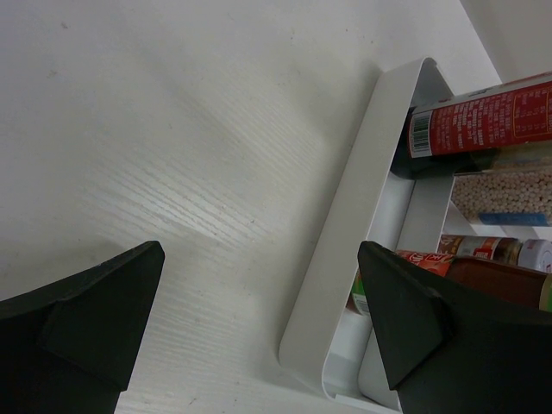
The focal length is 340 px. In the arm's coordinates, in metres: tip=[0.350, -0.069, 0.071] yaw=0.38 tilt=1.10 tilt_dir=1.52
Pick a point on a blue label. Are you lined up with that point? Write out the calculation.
Blue label: pixel (493, 219)
Spot straight below the gripper: (199, 245)
Gap right in the picture ≈ 0.261 m
Gap up in the picture ≈ 0.017 m
Picture right, in the arm's axes = (cos(yaw), sin(yaw)) = (cos(0.38), sin(0.38)) = (0.929, 0.371)
Picture up, in the arm's axes = (-sin(yaw), cos(yaw)) = (-0.371, 0.929)
Move = gap right × picture right + gap up × picture up = 0.261 × (0.929, 0.371) + 0.017 × (-0.371, 0.929) = (0.236, 0.113) m
Goal = tip + move = (0.350, -0.069) + (0.236, 0.113) = (0.586, 0.044) m
Distance to move = √(0.236² + 0.113²) = 0.262 m
Lined up (within 0.02 m)? 0.262 ≥ 0.02, so no
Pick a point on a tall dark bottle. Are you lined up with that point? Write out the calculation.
Tall dark bottle: pixel (495, 128)
Spot straight below the gripper: (199, 245)
Gap right in the picture ≈ 0.166 m
Gap up in the picture ≈ 0.076 m
Picture right, in the arm's axes = (cos(yaw), sin(yaw)) = (cos(0.38), sin(0.38)) = (0.929, 0.371)
Picture up, in the arm's axes = (-sin(yaw), cos(yaw)) = (-0.371, 0.929)
Move = gap right × picture right + gap up × picture up = 0.166 × (0.929, 0.371) + 0.076 × (-0.371, 0.929) = (0.126, 0.132) m
Goal = tip + move = (0.350, -0.069) + (0.126, 0.132) = (0.476, 0.063) m
Distance to move = √(0.126² + 0.132²) = 0.182 m
Lined up (within 0.02 m)? 0.182 ≥ 0.02, so no
